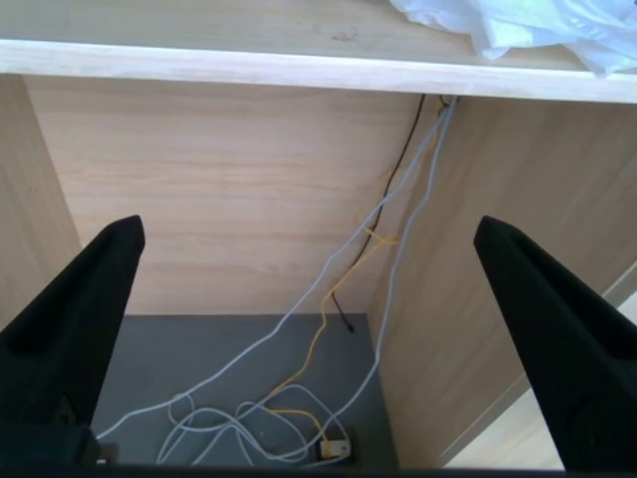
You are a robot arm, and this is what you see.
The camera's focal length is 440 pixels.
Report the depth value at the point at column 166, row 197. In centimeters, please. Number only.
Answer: 83.0
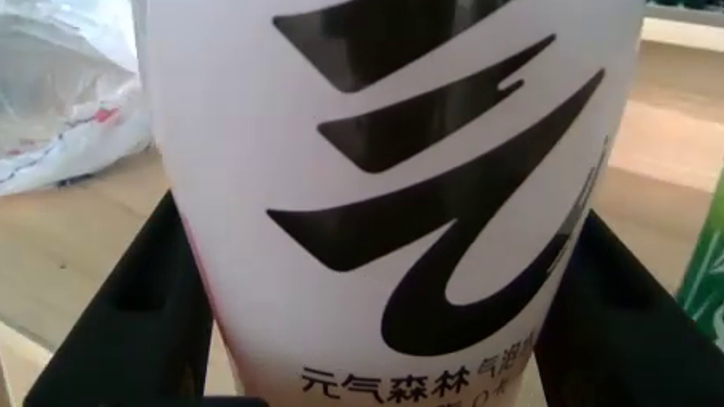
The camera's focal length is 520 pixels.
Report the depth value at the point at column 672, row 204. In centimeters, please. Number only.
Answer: 46.5
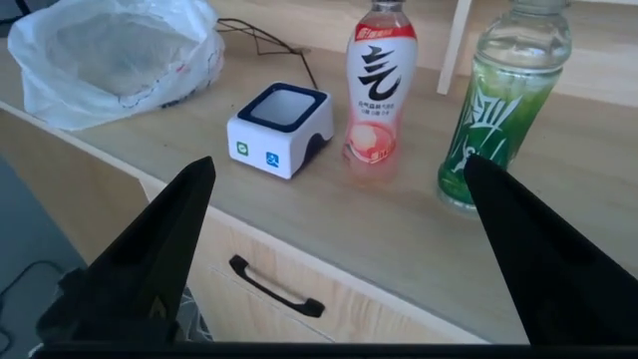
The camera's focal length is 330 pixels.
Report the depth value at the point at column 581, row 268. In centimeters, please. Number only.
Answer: 7.2
